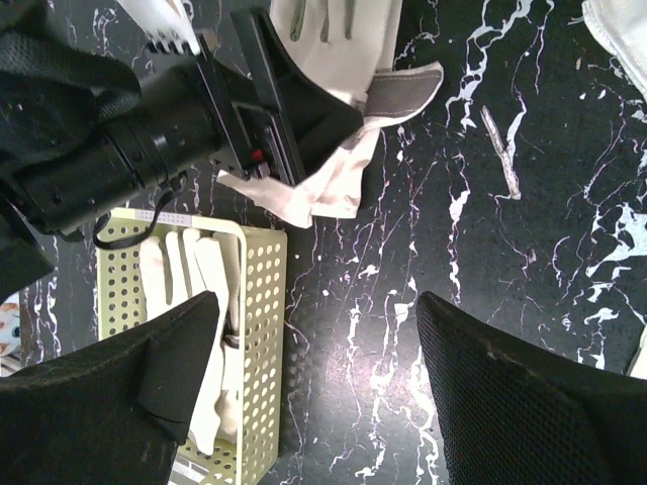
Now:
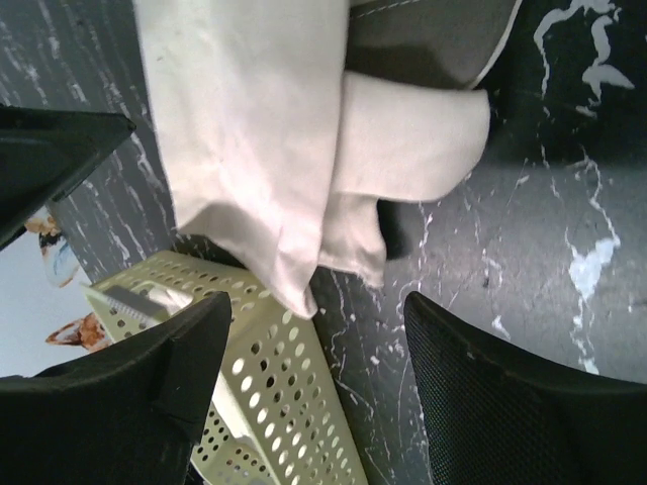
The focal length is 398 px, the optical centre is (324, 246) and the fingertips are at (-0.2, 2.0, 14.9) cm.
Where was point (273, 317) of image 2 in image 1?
[264, 241]
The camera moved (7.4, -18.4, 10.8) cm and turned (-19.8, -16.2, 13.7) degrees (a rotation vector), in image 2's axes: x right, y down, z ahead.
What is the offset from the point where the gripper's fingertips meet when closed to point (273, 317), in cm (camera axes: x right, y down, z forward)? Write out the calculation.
Same point in image 1: (264, 241)
Lens distortion: small
With the camera's turn undone = (264, 241) rotated by (19.8, 16.2, -13.7) degrees = (360, 99)
Parallax in y = 99 − 317 = -218 px
Pixels from centre = 99 − 246 = -147 px
Depth = (focal length × move down − pixels from centre × move ahead) / parallax = (398 × (-18.4) − (-147) × 10.8) / (-218) = (-7323.2 − (-1587.6)) / (-218) = -5735.6 / (-218) = 26.3 cm
Right of the camera = (x − centre x) × depth / focal length = (273 − 324) × 26.3 / 398 = -3.4 cm
Down from the camera = (y − centre y) × depth / focal length = (317 − 246) × 26.3 / 398 = 4.7 cm
Offset = (right, down, depth) − fingertips = (-3.4, 4.7, 26.3) − (-0.2, 2.0, 14.9) = (-3.2, 2.7, 11.4) cm
Between the fingers? no
